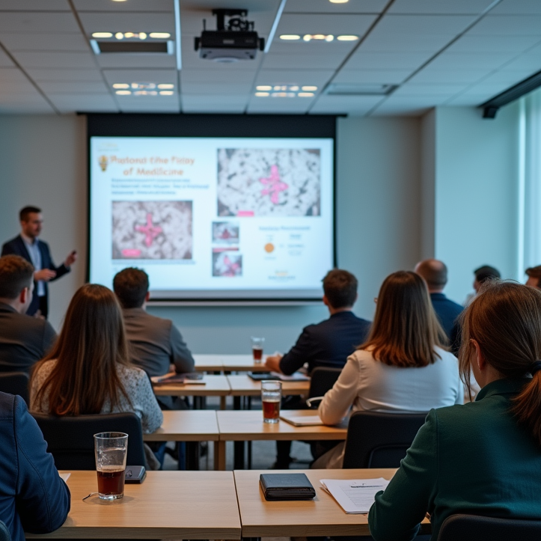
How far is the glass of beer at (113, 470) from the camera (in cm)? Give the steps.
Edge pixels: (111, 431), (111, 500)
True size ≈ 17.1 cm
Size in pixels = 500 - 431 = 69 px
Focal length ≈ 700 px
Depth = focal length * true size / size in pixels = 700 * 17.1 / 69 = 173.5 cm
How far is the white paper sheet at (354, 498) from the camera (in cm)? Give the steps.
Edge pixels: (320, 483), (389, 481)
True size ≈ 18.1 cm
Size in pixels = sqrt((389 - 320)^2 + (483 - 481)^2) = 69 px
Depth = focal length * true size / size in pixels = 700 * 18.1 / 69 = 183.6 cm
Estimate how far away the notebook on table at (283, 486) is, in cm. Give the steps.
Edge pixels: (260, 487), (313, 487)
True size ≈ 13.6 cm
Size in pixels = 313 - 260 = 53 px
Depth = focal length * true size / size in pixels = 700 * 13.6 / 53 = 179.6 cm
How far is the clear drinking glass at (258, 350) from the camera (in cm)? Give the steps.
Edge pixels: (257, 337), (257, 363)
True size ≈ 17.7 cm
Size in pixels = 363 - 337 = 26 px
Depth = focal length * true size / size in pixels = 700 * 17.7 / 26 = 476.5 cm
